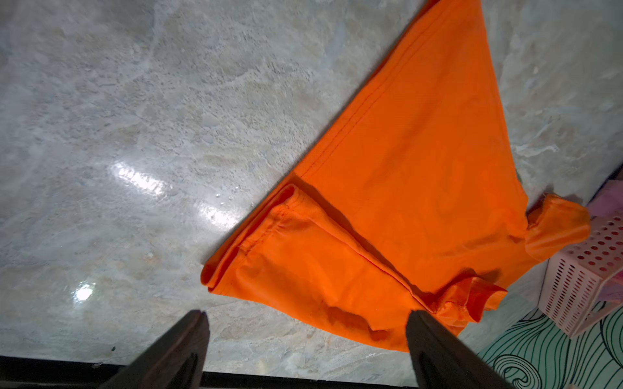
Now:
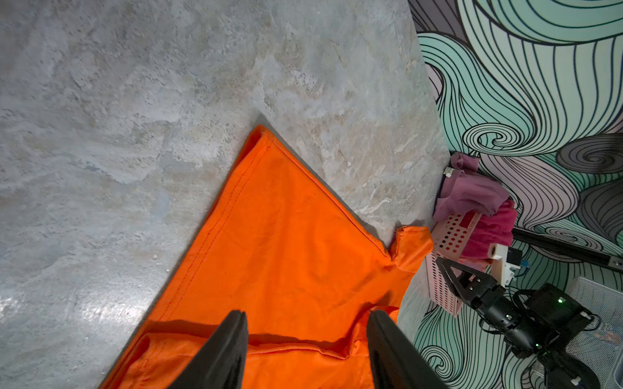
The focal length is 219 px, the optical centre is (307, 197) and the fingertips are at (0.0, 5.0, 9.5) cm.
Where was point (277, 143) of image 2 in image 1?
[475, 0]
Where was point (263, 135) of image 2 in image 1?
out of view
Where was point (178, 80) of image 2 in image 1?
out of view
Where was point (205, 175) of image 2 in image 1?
[384, 21]
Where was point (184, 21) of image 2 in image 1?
out of view
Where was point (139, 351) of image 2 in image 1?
[282, 197]
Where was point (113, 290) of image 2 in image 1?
[276, 127]
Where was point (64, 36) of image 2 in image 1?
out of view
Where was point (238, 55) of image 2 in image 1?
out of view
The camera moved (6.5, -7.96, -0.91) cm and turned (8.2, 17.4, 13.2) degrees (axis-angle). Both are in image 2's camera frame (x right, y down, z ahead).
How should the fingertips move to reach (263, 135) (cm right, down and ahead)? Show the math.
Same point in image 1: out of view, so can't triangulate
Depth ≈ 20.3 cm
Right of the camera ≈ -4.1 cm
Down from the camera ≈ -5.5 cm
From the fingertips = (right, down, depth) - fingertips = (-4.1, -5.5, 20.3) - (0.0, 5.0, 9.5) = (-4.1, -10.5, 10.8) cm
Between the fingers? no
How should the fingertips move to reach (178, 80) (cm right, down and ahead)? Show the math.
Same point in image 1: out of view, so can't triangulate
Depth ≈ 15.8 cm
Right of the camera ≈ -9.3 cm
Down from the camera ≈ -8.0 cm
From the fingertips = (right, down, depth) - fingertips = (-9.3, -8.0, 15.8) - (0.0, 5.0, 9.5) = (-9.3, -13.0, 6.3) cm
Between the fingers? no
